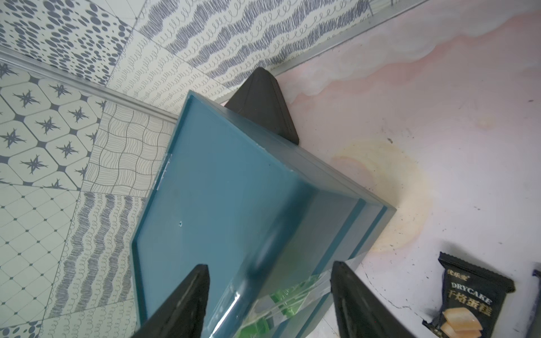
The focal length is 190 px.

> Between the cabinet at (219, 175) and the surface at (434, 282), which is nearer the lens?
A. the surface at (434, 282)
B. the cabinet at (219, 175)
B
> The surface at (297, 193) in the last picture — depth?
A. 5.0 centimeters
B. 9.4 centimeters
B
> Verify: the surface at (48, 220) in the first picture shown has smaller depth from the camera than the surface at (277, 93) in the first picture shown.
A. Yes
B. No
B
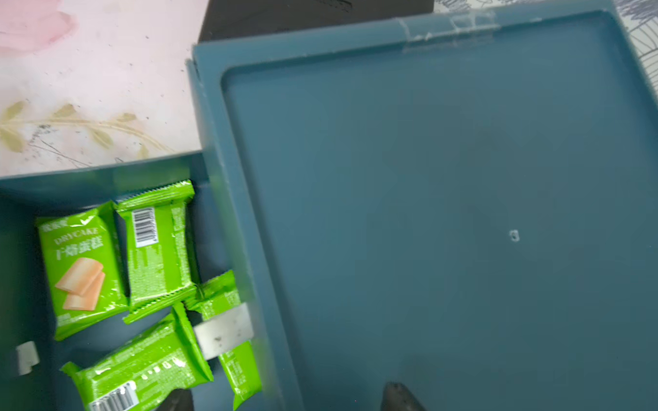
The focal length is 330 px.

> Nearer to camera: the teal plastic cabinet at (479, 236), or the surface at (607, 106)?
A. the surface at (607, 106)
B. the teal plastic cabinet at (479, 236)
B
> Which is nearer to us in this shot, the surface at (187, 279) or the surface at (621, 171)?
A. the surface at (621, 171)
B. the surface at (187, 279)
A
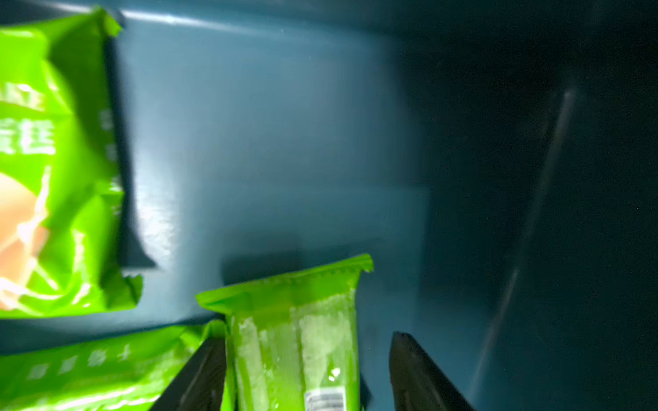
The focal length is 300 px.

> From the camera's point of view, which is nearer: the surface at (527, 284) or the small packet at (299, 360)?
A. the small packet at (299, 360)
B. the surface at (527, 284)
A
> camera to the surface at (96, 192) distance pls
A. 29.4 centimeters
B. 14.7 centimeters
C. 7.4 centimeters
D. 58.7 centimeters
C
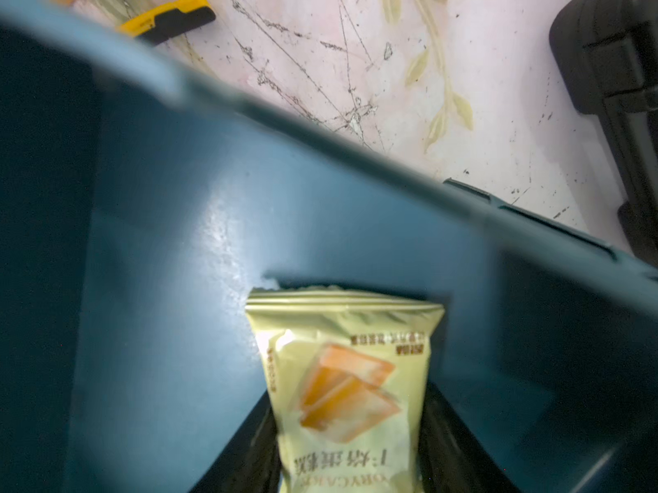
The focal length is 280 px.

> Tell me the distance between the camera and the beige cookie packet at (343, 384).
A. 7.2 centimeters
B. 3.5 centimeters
A
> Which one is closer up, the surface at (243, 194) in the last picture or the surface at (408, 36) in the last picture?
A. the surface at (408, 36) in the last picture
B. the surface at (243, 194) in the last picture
B
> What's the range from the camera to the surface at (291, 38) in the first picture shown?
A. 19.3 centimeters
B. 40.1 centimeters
B
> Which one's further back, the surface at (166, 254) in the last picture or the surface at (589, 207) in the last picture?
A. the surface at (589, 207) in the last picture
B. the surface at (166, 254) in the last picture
A
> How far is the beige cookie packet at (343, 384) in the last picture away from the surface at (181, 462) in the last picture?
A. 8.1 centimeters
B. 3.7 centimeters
A
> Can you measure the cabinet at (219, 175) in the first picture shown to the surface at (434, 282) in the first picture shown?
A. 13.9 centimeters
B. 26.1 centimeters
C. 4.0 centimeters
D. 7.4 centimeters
B
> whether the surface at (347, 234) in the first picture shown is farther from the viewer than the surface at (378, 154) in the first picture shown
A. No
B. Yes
A
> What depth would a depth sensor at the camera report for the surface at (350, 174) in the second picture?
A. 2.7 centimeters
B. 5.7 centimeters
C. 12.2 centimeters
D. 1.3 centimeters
C
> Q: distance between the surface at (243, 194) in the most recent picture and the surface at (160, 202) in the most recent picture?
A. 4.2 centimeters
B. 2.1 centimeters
B
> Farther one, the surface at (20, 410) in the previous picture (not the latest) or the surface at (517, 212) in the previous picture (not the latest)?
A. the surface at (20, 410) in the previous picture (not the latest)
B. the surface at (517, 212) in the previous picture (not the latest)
B
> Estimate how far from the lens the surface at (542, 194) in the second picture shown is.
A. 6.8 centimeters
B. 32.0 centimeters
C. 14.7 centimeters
C
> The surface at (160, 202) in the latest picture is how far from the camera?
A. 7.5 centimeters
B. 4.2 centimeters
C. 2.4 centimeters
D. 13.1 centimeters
A
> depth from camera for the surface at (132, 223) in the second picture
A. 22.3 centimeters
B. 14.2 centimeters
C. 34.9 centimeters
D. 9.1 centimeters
A
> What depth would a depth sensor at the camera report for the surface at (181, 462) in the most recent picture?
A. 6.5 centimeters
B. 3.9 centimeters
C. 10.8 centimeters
C
